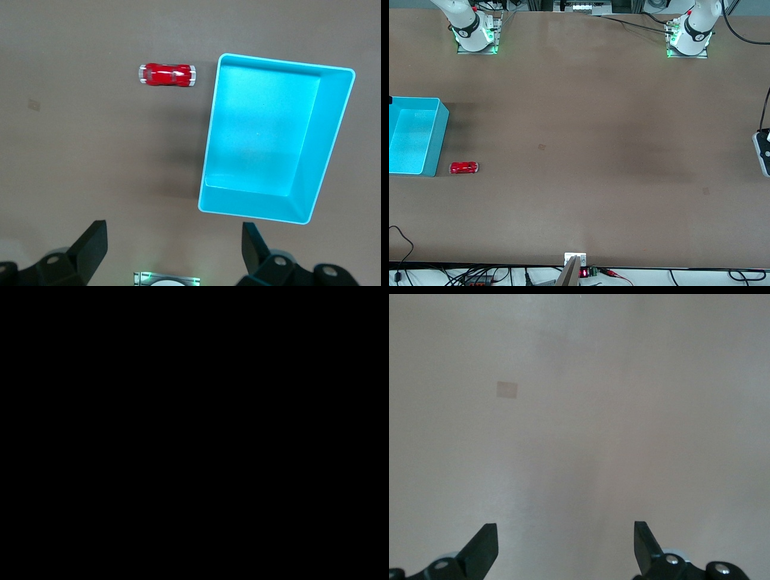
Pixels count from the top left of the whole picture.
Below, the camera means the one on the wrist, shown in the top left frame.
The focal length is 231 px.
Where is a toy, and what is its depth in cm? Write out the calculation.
Location: (167, 76)
Edges: (138, 74), (195, 76)
Size in the image = sqrt((195 - 138)^2 + (76 - 74)^2) = 57 px
True size ≈ 11.6 cm
Distance = focal length * true size / size in the image = 231 * 11.6 / 57 = 47.0 cm
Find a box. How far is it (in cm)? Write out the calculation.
Location: (331, 137)
Edges: (209, 130), (332, 148)
Size in the image = sqrt((332 - 209)^2 + (148 - 130)^2) = 124 px
True size ≈ 25.5 cm
Distance = focal length * true size / size in the image = 231 * 25.5 / 124 = 47.5 cm
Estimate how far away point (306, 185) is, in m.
0.504
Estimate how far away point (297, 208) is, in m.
0.526
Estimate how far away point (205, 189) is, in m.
0.573
